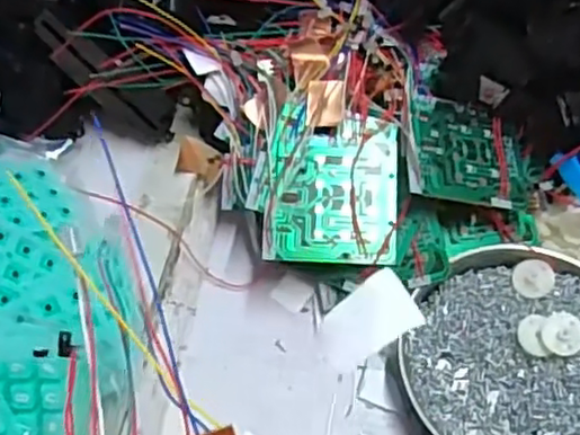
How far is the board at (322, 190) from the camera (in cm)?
41.9
